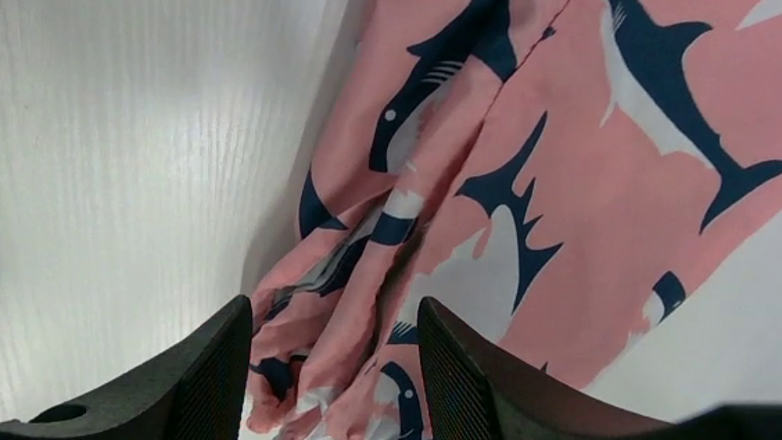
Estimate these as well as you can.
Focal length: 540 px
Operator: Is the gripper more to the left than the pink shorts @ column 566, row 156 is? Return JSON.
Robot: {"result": true}
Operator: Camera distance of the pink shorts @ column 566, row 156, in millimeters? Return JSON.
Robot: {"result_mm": 244}
